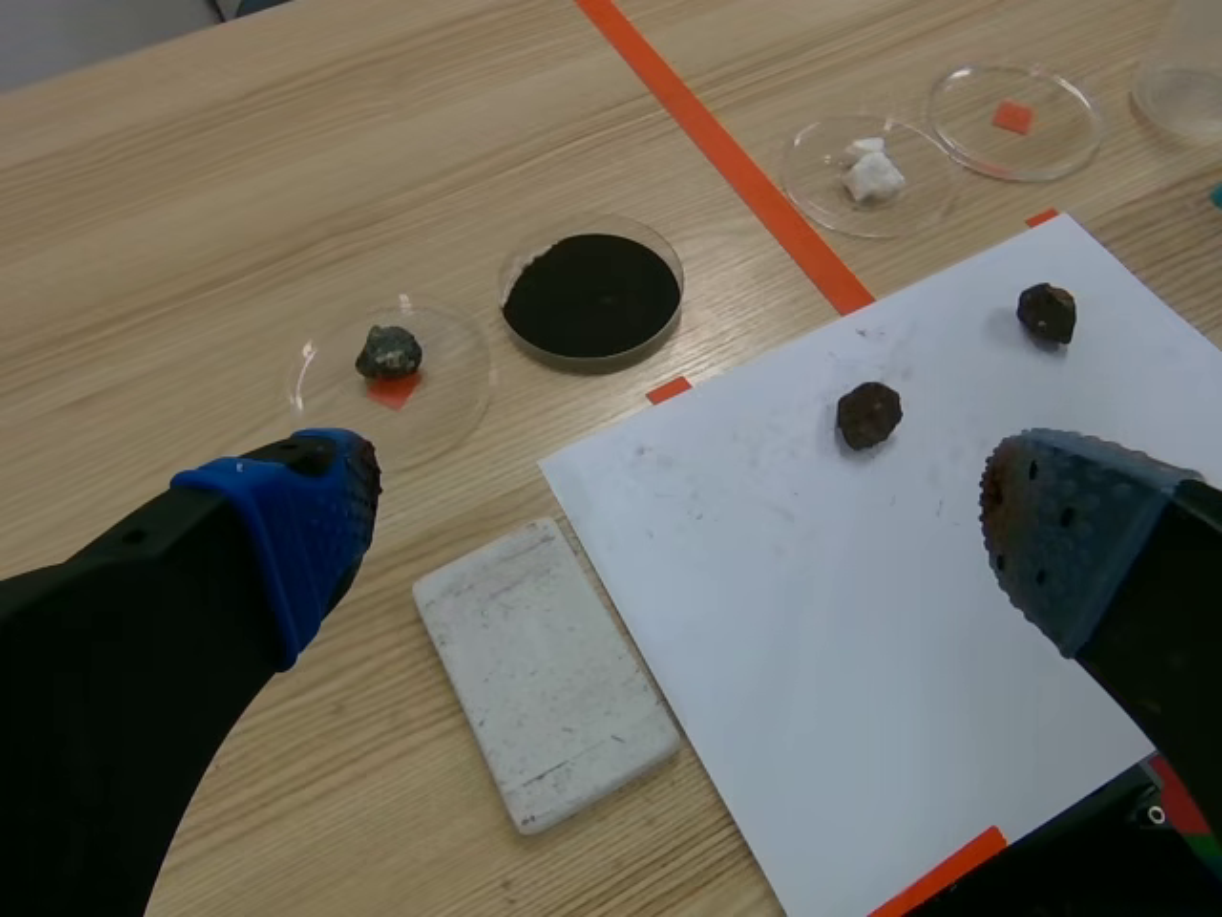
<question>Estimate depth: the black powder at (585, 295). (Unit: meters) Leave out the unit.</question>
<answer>0.361</answer>
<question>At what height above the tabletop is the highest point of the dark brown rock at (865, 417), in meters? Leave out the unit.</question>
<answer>0.018</answer>
